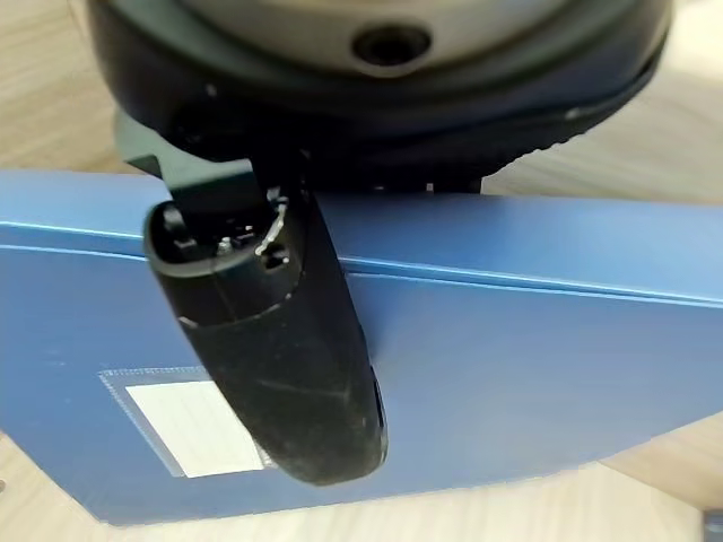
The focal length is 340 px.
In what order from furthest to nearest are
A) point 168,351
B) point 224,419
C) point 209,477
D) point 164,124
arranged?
point 209,477, point 224,419, point 168,351, point 164,124

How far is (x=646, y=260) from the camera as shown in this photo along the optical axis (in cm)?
7.7

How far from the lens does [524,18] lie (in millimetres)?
39

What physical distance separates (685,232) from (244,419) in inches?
4.06

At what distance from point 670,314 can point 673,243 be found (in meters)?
0.03

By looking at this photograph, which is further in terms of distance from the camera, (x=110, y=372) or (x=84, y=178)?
(x=110, y=372)

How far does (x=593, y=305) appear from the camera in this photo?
0.09m

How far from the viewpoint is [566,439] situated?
0.17 m

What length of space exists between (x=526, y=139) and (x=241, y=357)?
0.06 m

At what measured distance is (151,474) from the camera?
0.16 m

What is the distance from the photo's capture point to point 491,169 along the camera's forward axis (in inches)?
3.33

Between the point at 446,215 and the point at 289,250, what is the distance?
66 mm

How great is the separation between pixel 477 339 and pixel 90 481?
172 millimetres

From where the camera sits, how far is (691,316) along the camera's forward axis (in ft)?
0.29

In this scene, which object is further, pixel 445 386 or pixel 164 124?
pixel 445 386

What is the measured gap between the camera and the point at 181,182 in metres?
0.06

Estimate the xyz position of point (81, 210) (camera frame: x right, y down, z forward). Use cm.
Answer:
(-5.3, -1.4, 6.6)

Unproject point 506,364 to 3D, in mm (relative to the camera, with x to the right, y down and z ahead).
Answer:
(56, 32, 130)

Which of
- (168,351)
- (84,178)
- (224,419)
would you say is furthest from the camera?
(224,419)

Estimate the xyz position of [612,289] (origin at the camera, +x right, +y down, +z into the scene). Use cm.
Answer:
(6.3, 0.2, 8.5)

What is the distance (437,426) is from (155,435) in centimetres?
11.3

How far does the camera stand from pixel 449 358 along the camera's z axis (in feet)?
0.37

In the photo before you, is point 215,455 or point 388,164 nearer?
point 388,164
